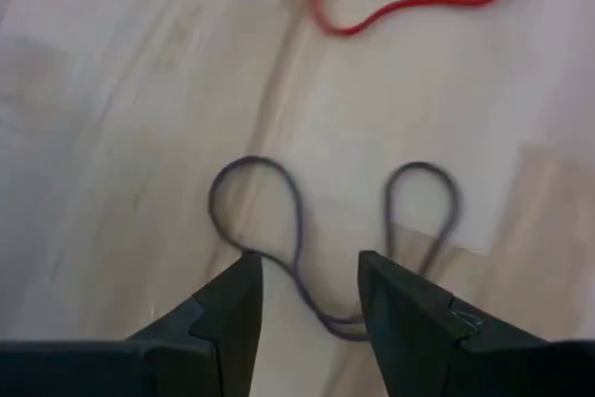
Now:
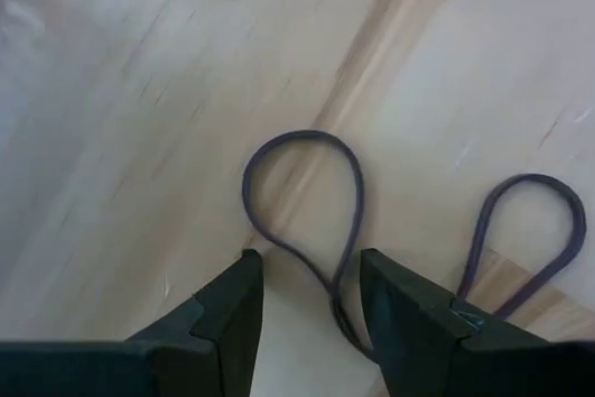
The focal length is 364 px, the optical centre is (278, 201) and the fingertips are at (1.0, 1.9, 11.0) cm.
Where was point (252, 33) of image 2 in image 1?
[189, 96]
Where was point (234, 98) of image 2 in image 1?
[185, 142]
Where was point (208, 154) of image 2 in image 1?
[173, 186]
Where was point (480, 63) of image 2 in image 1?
[357, 92]
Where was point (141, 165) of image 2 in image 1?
[119, 204]
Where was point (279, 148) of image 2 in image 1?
[231, 172]
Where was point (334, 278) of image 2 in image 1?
[293, 265]
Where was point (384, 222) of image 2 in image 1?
[318, 216]
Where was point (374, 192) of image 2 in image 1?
[305, 195]
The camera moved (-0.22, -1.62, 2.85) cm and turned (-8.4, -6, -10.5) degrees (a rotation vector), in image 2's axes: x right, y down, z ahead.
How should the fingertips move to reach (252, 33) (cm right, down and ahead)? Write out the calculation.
Same point in image 1: (189, 96)
Lens distortion: small
Corrected for the turn = (189, 96) rotated by (8.4, 6, 10.5) degrees = (251, 26)
Shift in y = 26 − 33 = -7 px, too small to triangulate
Estimated depth ≈ 10.5 cm
Right of the camera = (x − centre x) × depth ÷ focal length = (252 − 278) × 10.5 ÷ 364 = -0.8 cm
Down from the camera = (y − centre y) × depth ÷ focal length = (33 − 201) × 10.5 ÷ 364 = -4.8 cm
From the fingertips = (right, down, depth) − fingertips = (-0.8, -4.8, 10.5) − (1.0, 1.9, 11.0) = (-1.8, -6.7, -0.5) cm
Would the fingertips close on that exact spot? no
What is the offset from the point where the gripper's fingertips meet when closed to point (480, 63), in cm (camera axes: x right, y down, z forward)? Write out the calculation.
Same point in image 1: (357, 92)
Lens distortion: small
Corrected for the turn = (357, 92) rotated by (8.4, 6, 10.5) degrees = (429, 48)
Shift in x = 429 − 480 = -51 px
Pixels from centre = 429 − 278 = 151 px
Depth = (focal length × move right − pixels from centre × move ahead) ÷ shift = (364 × (-0.22) − 151 × 2.85) ÷ (-51) = (-80.08 − 430.35) ÷ (-51) = -510.43 ÷ (-51) = 10.0 cm
Right of the camera = (x − centre x) × depth ÷ focal length = (480 − 278) × 10.0 ÷ 364 = 5.5 cm
Down from the camera = (y − centre y) × depth ÷ focal length = (63 − 201) × 10.0 ÷ 364 = -3.8 cm
From the fingertips = (right, down, depth) − fingertips = (5.5, -3.8, 10.0) − (1.0, 1.9, 11.0) = (4.5, -5.7, -1.0) cm
Would the fingertips close on that exact spot? no
